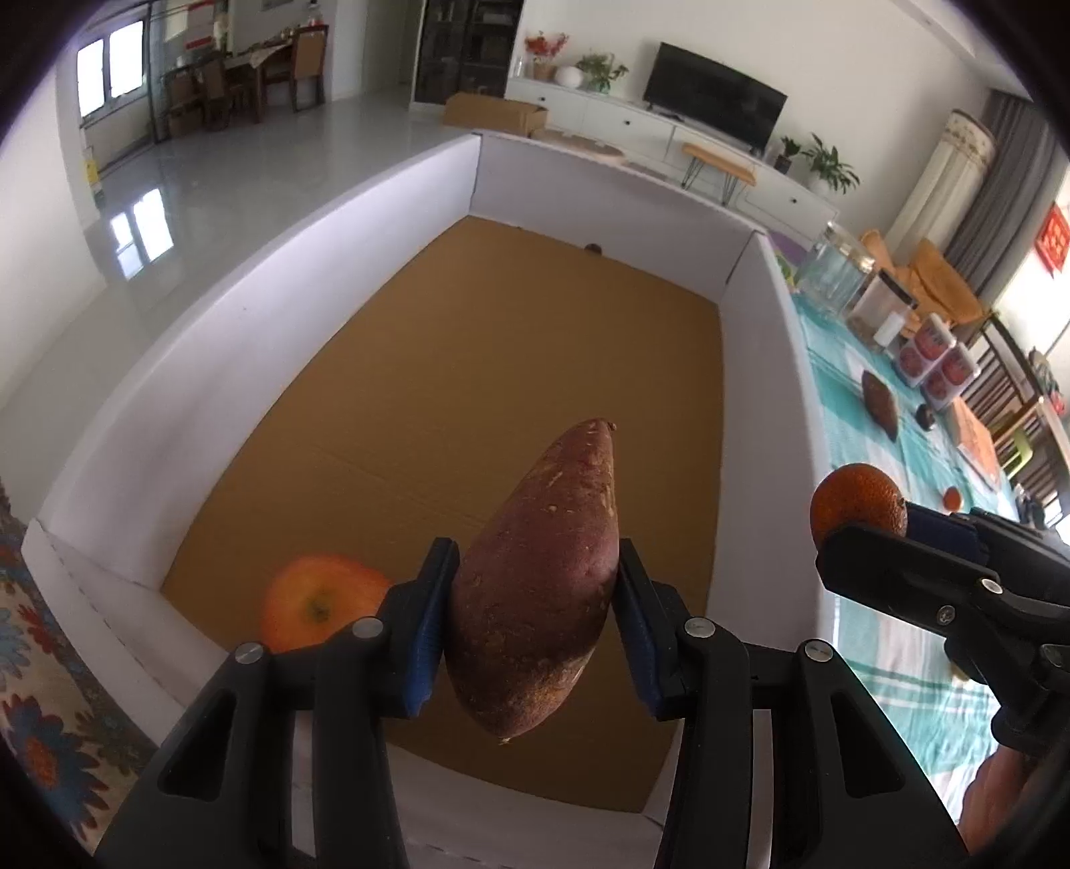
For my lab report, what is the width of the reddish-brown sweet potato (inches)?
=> 1.5 inches.
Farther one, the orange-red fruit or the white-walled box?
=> The white-walled box.
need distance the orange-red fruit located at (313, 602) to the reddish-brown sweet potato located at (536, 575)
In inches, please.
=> 3.6 inches.
